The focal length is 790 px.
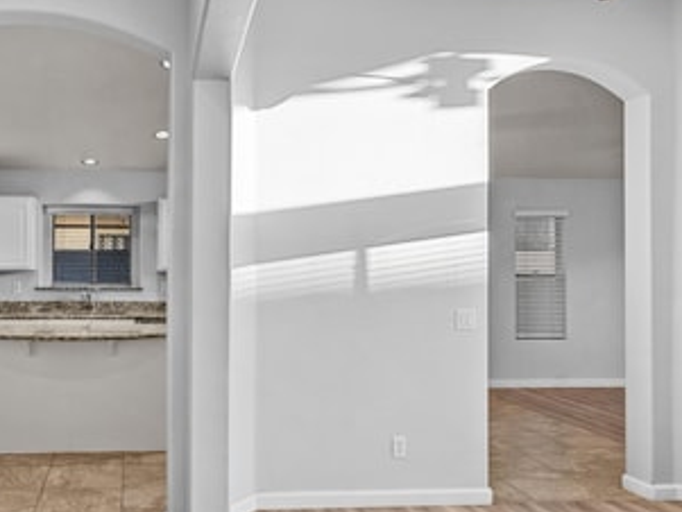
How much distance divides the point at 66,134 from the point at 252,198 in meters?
3.38

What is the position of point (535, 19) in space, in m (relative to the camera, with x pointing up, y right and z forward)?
(1.37, 1.10, 4.77)

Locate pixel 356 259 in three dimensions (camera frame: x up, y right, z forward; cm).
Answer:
(-2, 7, 444)

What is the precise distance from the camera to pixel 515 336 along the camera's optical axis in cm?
915

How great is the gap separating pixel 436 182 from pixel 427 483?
1665 mm

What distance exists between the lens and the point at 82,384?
5.42m

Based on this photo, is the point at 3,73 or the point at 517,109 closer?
the point at 3,73

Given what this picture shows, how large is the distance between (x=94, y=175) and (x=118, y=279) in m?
1.20

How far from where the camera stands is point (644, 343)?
199 inches

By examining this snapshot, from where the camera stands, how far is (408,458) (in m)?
4.55

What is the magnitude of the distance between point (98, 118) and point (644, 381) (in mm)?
4468

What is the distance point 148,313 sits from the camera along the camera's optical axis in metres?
8.30

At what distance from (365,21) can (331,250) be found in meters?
1.30

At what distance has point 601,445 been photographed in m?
6.38

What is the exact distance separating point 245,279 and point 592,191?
20.2 feet

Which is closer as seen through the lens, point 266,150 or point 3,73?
point 266,150

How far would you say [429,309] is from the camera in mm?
4577

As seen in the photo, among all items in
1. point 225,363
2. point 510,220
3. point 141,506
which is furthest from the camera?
point 510,220

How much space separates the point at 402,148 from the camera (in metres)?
4.52

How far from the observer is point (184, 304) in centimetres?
370

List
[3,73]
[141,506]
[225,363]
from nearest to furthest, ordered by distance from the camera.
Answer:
[225,363]
[141,506]
[3,73]

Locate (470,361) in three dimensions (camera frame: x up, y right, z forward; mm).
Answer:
(-579, 690, 4645)
